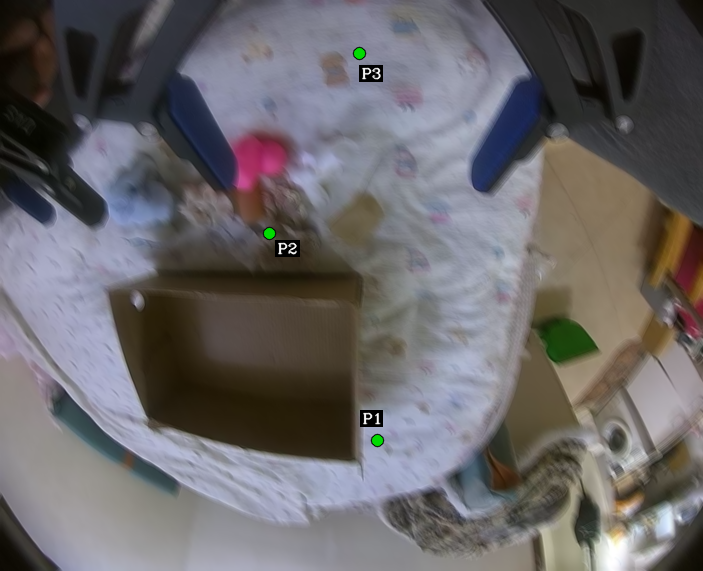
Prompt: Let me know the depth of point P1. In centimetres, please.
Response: 53.7 cm

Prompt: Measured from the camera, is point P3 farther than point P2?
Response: nope

